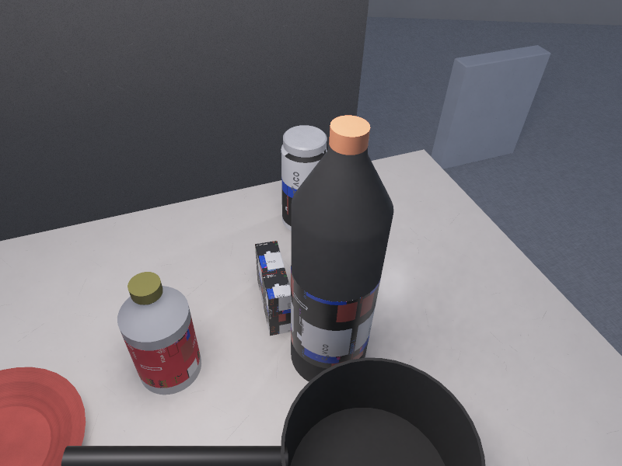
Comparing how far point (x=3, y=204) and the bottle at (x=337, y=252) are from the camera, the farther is point (x=3, y=204).
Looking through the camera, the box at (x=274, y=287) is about 55.8 centimetres away.
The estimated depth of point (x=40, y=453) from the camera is 48.6 centimetres.
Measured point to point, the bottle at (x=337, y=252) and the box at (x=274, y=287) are 17.9 centimetres apart.
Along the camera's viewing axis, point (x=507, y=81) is 191.4 centimetres out.
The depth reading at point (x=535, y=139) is 231.6 centimetres.
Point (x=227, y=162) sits 111.1 centimetres from the camera.
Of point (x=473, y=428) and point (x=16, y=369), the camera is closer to point (x=473, y=428).
